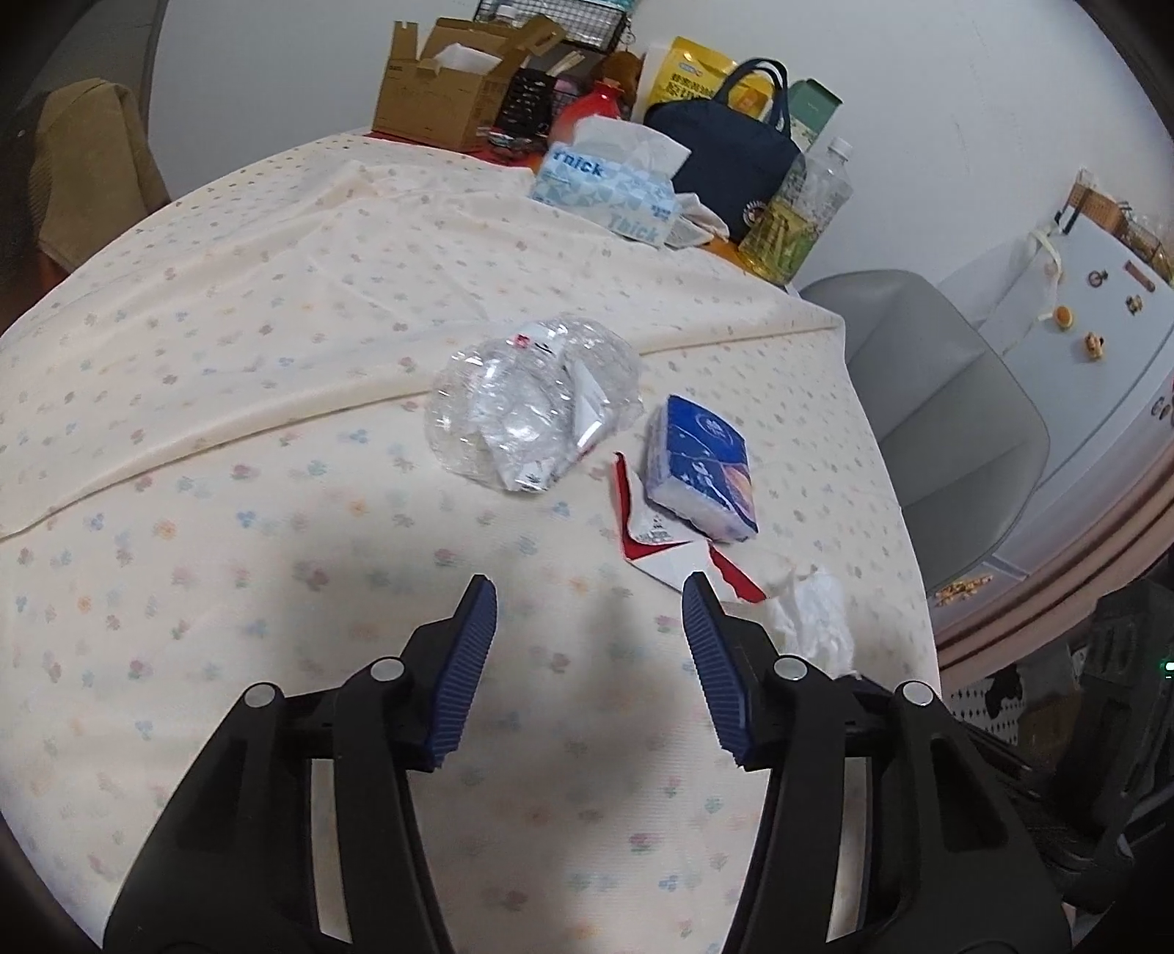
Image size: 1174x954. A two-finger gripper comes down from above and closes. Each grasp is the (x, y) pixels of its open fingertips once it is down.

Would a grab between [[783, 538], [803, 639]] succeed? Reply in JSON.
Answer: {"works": false, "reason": "off_balance"}

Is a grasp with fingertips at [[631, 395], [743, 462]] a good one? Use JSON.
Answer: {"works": false, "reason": "off_balance"}

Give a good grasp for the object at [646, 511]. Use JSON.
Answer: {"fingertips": [[620, 490], [758, 514]]}

